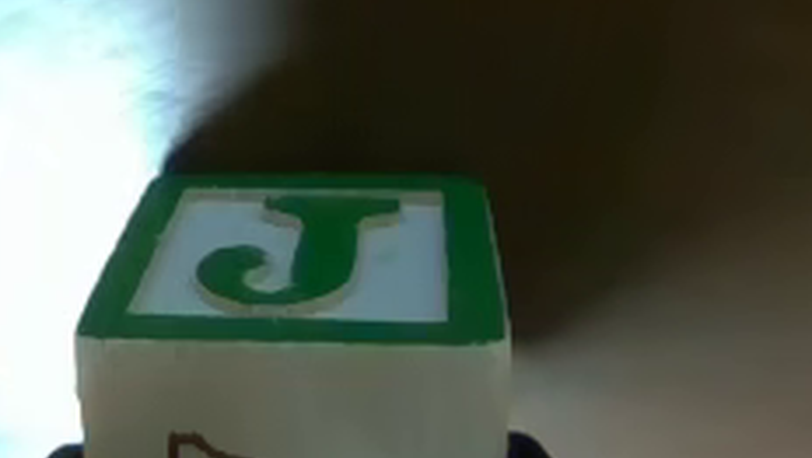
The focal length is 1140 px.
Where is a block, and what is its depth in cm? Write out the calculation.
Position in the image: (292, 333)
Endpoints: (87, 427), (507, 437)
Span in the image = √((507 − 87)² + (437 − 427)²) = 420 px
Real span ≈ 2.9 cm
Depth = focal length × real span / span in the image = 1140 × 2.9 / 420 = 7.9 cm
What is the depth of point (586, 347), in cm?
10.7
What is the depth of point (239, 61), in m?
0.100
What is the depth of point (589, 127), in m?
0.099
